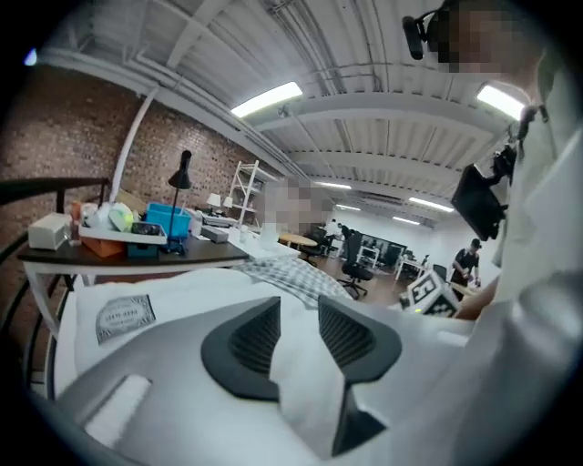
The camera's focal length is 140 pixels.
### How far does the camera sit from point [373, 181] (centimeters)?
401.2

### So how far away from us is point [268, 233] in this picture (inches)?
43.8

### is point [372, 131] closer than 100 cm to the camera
nope

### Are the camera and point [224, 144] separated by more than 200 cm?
yep

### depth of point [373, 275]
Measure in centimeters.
229.4

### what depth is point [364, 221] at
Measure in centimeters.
532.6

